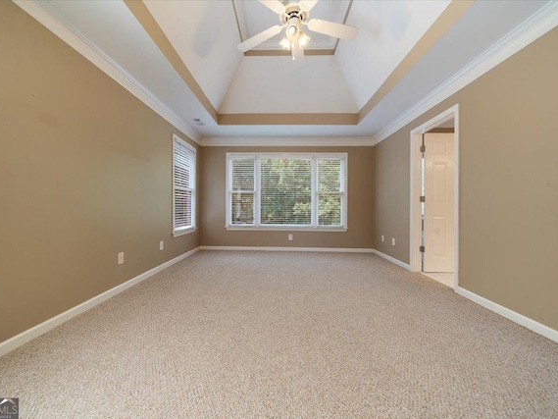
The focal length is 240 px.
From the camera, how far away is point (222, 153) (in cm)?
510

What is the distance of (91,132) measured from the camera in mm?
2168

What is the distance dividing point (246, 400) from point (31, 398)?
103cm

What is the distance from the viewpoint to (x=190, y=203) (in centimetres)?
469

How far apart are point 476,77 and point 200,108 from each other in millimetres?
3278

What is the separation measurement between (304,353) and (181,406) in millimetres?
751

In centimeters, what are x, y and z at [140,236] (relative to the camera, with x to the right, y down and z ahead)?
(-173, 34, 295)

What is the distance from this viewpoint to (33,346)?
1.54 meters

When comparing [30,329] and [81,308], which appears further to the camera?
[81,308]

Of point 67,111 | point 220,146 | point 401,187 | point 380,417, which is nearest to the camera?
point 380,417

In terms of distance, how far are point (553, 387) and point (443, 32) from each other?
2498mm

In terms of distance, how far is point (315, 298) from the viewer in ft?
8.22

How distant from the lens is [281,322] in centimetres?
197

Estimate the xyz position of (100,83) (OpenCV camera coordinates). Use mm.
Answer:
(-1720, -1206, 2262)

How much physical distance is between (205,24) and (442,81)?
2.74 meters

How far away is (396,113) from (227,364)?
3.99 metres

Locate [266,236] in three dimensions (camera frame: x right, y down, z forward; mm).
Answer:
(-286, 592, 5195)

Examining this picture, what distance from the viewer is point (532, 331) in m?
1.92

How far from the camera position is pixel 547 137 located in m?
1.86

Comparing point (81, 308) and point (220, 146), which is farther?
point (220, 146)

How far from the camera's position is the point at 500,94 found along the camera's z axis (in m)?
2.23

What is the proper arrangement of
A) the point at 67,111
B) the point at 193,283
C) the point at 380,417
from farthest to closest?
the point at 193,283, the point at 67,111, the point at 380,417

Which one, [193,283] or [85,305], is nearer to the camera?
[85,305]
